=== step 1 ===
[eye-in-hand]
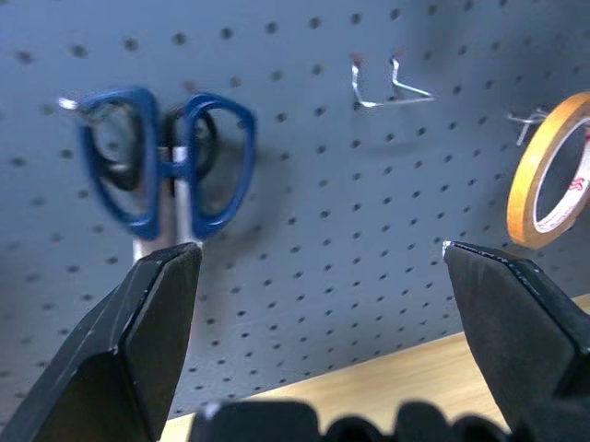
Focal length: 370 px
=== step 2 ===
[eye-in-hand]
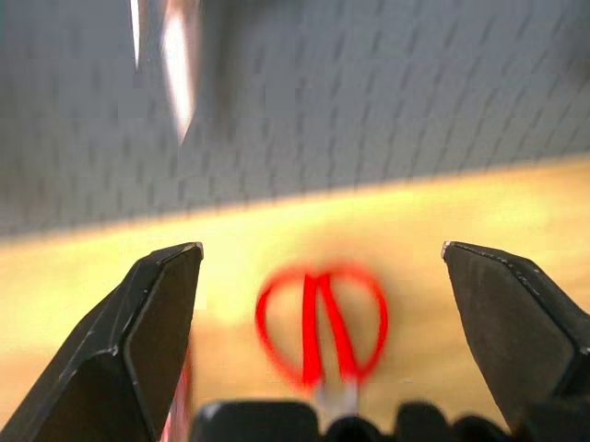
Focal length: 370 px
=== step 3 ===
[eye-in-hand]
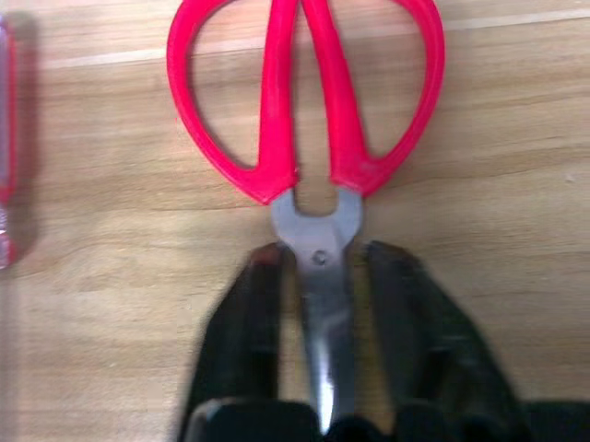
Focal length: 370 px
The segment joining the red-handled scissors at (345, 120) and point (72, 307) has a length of 10.1 cm.
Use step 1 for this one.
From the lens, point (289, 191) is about 25.3 cm away.
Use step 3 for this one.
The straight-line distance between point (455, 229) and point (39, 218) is 12.9 cm.
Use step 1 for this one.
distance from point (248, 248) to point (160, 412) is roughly 19.5 cm
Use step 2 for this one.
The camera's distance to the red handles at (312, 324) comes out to 24.0 cm.
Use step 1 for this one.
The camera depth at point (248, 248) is 26.8 cm.
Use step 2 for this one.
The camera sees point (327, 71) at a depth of 23.8 cm.
